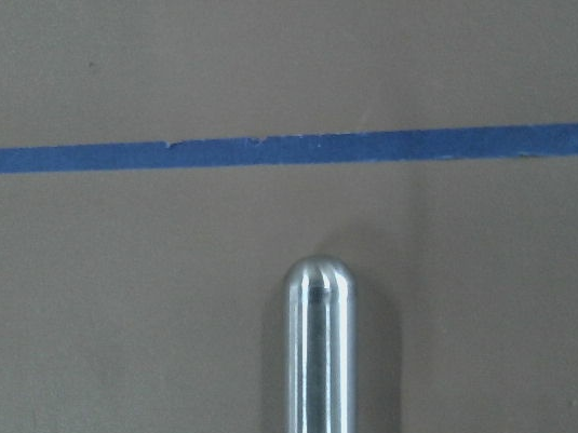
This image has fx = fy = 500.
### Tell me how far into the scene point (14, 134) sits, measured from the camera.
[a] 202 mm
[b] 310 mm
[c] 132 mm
[a]

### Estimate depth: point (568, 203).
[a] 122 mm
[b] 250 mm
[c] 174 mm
[c]

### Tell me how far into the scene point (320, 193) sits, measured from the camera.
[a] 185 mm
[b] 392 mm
[a]

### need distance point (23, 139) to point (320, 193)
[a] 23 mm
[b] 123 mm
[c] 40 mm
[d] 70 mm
[b]

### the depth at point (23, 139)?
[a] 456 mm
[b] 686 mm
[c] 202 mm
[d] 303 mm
[c]

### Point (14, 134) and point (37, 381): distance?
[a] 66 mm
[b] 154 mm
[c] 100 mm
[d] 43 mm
[c]

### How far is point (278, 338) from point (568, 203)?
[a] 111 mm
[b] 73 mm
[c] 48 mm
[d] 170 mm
[a]

